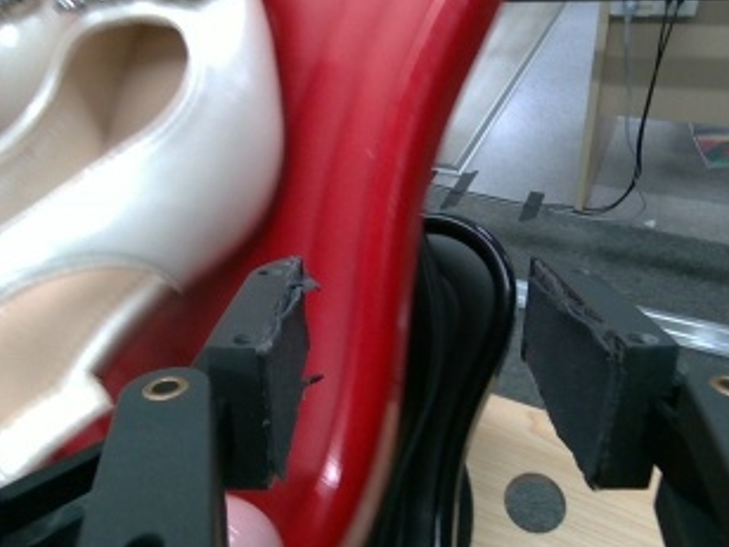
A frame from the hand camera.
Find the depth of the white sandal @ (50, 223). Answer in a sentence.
It's 4.6 inches away.
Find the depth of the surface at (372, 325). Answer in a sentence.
It's 5.6 inches away.
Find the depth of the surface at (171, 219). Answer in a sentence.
It's 5.2 inches away.
